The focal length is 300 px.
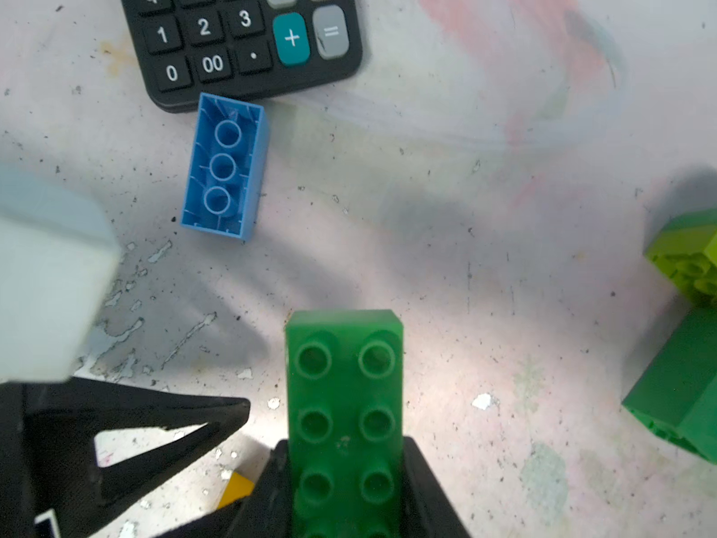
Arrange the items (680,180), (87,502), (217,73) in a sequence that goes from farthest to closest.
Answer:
(680,180) > (217,73) > (87,502)

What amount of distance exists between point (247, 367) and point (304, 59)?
0.16 metres

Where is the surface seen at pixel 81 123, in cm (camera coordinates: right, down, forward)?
(-15.6, -7.6, 16.2)

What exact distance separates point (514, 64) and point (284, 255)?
180 millimetres

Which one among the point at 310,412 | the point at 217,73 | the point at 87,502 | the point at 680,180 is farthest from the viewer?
the point at 680,180

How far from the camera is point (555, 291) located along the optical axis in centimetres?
20.1

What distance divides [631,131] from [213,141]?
26.0 cm

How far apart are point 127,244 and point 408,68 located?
191 mm

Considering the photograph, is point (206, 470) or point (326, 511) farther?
point (206, 470)

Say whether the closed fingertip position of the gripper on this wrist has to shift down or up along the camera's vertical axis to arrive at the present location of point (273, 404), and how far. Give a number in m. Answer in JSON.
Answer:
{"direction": "down", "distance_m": 0.021}

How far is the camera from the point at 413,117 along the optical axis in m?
0.19

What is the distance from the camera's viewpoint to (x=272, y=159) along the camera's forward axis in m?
0.18

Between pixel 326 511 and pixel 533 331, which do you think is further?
pixel 533 331

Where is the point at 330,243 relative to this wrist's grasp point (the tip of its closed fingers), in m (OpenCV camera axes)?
(-0.011, -0.068, 0.088)

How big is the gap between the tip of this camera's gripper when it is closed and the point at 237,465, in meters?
0.12

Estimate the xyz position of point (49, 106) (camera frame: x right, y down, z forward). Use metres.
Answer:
(-0.172, -0.084, 0.160)

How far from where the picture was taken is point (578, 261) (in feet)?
0.67

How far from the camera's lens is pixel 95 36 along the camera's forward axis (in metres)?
0.16

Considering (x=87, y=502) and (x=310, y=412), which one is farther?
(x=87, y=502)

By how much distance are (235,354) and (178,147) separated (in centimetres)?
11.6

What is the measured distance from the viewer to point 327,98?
0.596 ft

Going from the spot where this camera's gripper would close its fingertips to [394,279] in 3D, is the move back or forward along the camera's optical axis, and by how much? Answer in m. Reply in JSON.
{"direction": "forward", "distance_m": 0.093}

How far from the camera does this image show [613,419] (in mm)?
205

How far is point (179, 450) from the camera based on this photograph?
12.4 cm

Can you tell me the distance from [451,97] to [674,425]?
21.5 cm

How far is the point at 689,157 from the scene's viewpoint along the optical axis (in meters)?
0.22

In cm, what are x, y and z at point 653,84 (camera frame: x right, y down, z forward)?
(19.0, -11.2, 21.3)
